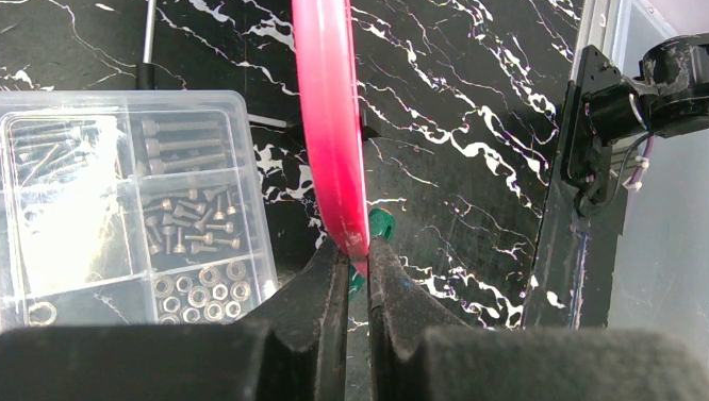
point column 413, row 173 depth from viewpoint - 392mm
measured depth of point column 26, row 56 - 267mm
point column 611, row 55 depth (from camera) - 596mm
measured depth of point column 612, row 387 - 31mm
